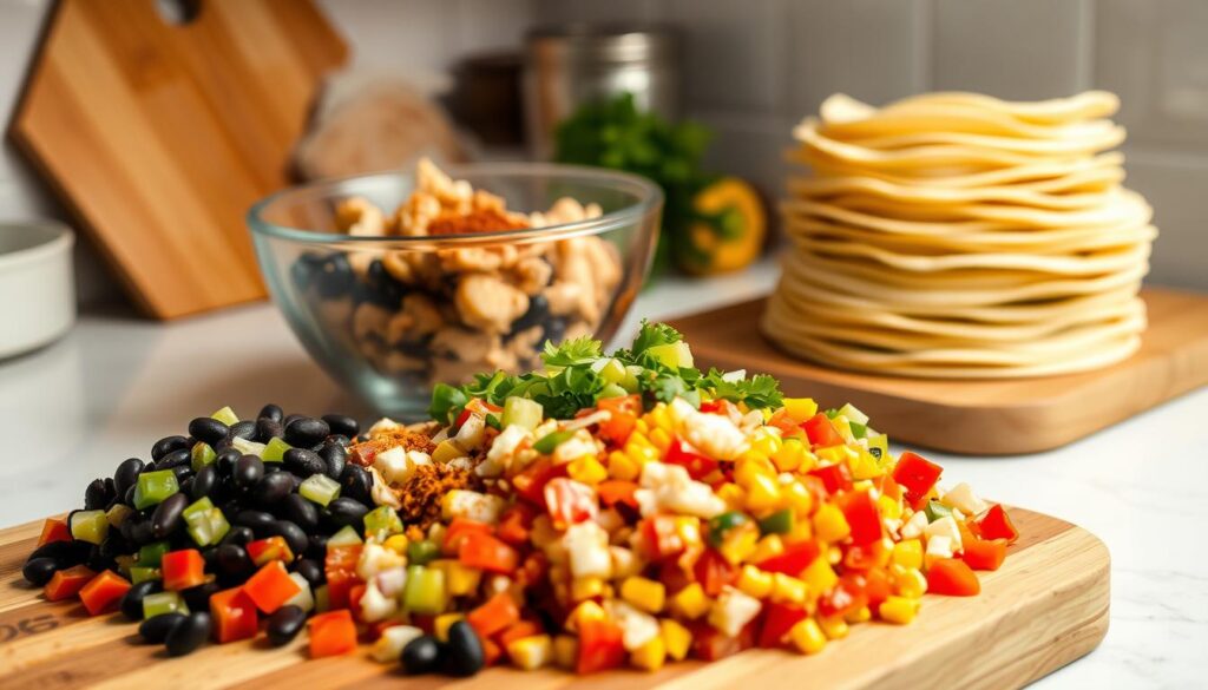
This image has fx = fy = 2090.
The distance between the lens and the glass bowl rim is 0.95 m.
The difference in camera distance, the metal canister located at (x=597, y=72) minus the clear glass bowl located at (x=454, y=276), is 0.35 m.
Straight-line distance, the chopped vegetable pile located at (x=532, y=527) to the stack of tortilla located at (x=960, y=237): 0.31 m.
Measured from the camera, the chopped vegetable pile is 0.77 m away.
